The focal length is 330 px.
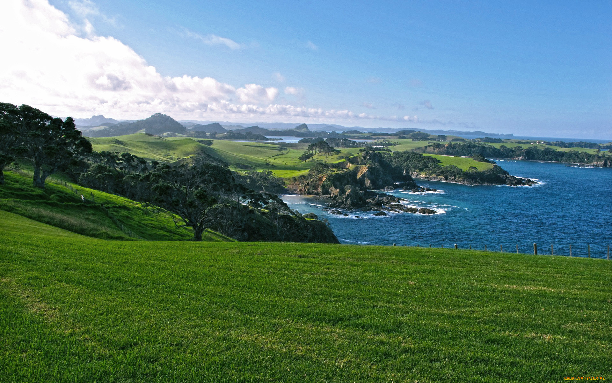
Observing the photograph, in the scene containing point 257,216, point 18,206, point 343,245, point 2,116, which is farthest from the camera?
point 257,216

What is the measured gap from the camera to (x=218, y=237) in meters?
48.0

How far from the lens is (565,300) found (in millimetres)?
14070

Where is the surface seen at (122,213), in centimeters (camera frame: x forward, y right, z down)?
(4344, -2406, 287)

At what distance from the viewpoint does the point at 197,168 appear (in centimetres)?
7888

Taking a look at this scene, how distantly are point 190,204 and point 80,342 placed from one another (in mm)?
29820

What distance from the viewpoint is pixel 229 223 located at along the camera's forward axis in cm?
5881

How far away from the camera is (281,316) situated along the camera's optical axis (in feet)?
37.6

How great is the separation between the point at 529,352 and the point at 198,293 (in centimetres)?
1142

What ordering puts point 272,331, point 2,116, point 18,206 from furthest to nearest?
1. point 2,116
2. point 18,206
3. point 272,331

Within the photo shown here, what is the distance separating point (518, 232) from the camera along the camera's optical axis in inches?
3135

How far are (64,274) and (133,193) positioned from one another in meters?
65.8

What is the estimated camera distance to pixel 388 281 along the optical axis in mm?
15727

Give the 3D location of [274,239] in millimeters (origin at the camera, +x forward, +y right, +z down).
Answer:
(67062, -6434, 9796)

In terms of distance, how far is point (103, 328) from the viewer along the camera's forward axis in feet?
32.3

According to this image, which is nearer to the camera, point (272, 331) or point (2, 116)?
point (272, 331)

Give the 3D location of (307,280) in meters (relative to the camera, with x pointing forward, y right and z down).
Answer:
(15.39, 0.07, 4.15)

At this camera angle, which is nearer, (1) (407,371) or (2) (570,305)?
(1) (407,371)

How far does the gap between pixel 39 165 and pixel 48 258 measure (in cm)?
3447

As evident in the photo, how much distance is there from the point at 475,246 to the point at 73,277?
72336mm

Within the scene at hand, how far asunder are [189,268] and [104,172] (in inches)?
2645

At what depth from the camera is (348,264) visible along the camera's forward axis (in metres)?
18.6

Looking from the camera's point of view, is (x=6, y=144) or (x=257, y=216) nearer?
(x=6, y=144)
